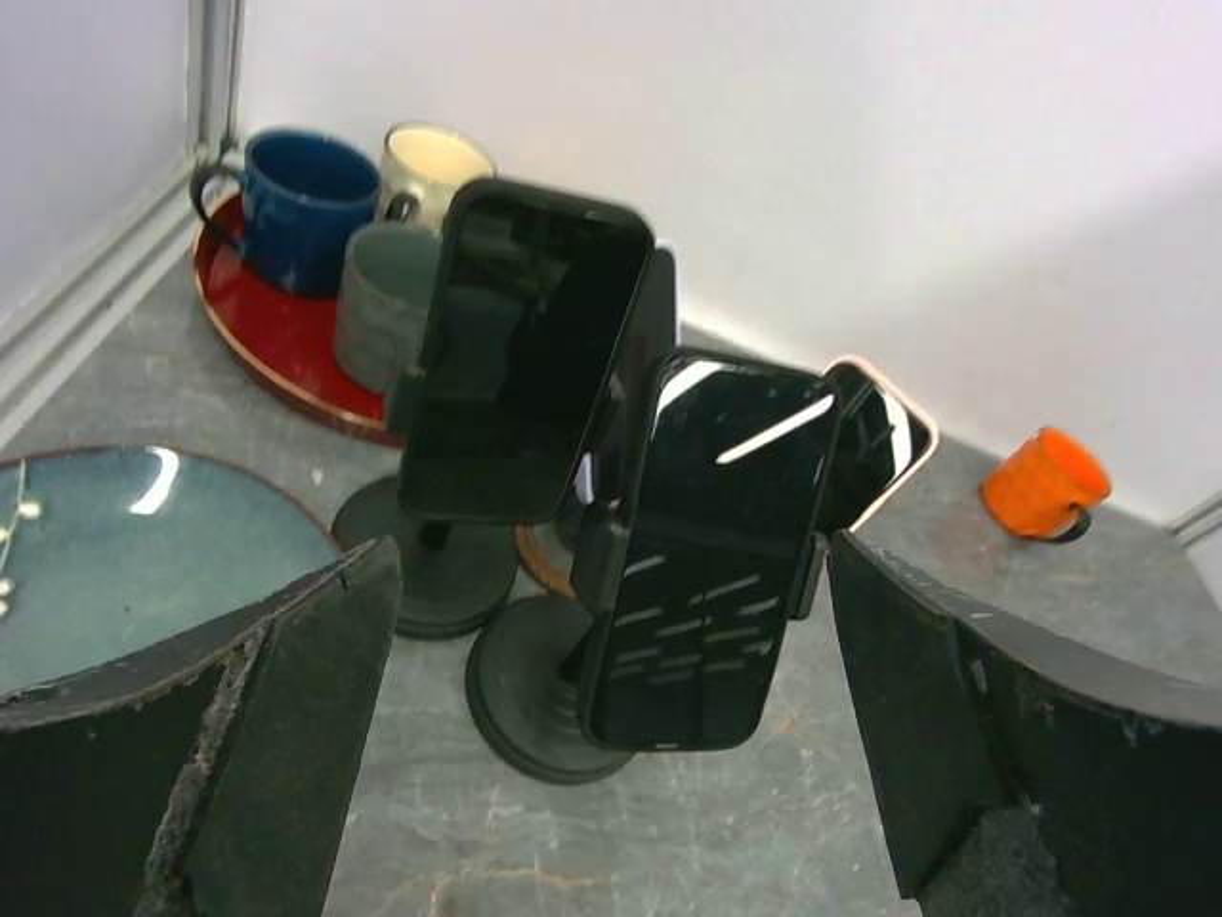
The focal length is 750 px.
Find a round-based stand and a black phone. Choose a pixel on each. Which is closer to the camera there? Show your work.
Round-based stand: pixel (520, 698), depth: about 40.1 cm
Black phone: pixel (718, 507), depth: about 26.5 cm
Depths: 26.5 < 40.1
Closer: black phone
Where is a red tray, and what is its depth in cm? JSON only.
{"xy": [277, 333], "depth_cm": 51.4}
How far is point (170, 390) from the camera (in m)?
0.454
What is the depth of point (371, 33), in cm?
61.4
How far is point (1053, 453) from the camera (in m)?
0.759
